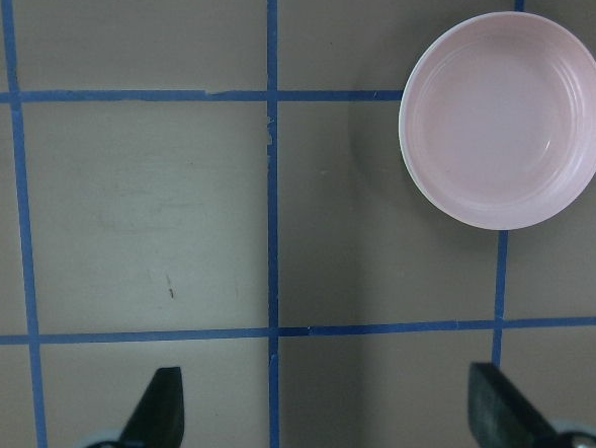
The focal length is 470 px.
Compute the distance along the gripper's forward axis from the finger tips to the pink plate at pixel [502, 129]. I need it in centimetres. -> around 32.5 centimetres
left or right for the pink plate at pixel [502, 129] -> right
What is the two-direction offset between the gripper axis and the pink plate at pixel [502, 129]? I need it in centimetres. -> 20.2 centimetres right, 9.9 centimetres up
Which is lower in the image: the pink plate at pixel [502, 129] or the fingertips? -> the fingertips
